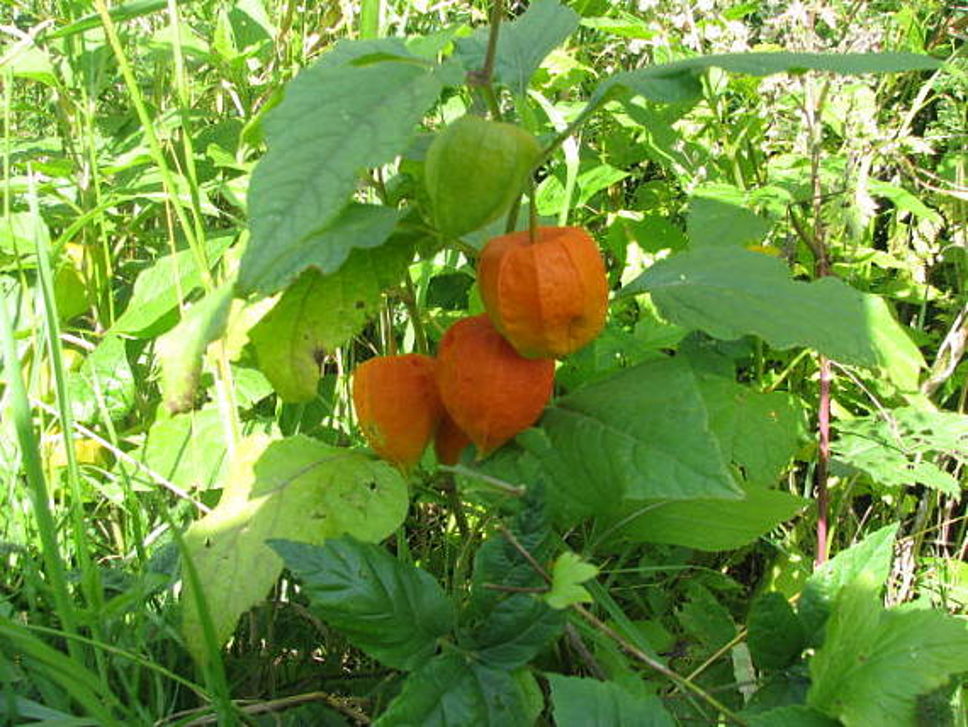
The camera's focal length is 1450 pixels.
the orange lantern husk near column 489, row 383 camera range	53 centimeters
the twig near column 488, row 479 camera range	48 centimeters
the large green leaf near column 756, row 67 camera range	49 centimeters
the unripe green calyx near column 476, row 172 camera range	48 centimeters
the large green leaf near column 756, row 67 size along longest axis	12 centimeters
